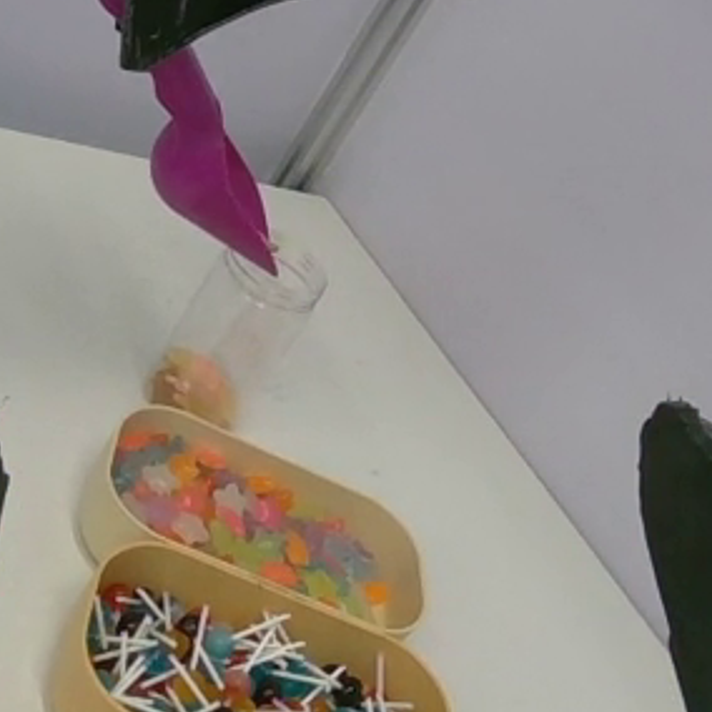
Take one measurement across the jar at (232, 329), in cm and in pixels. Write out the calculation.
True size ≈ 6.2 cm
Endpoints: (189, 303), (279, 357)
Size in the image = √((279 - 189)² + (357 - 303)²) = 105 px
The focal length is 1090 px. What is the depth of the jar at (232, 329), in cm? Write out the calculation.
Depth = focal length × true size / size in the image = 1090 × 6.2 / 105 = 64.4 cm
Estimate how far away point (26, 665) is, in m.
0.472
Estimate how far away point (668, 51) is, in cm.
80.4
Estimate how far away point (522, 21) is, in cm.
91.4
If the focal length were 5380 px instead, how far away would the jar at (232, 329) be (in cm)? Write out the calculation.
Depth = focal length × true size / size in the image = 5380 × 6.2 / 105 = 317.7 cm
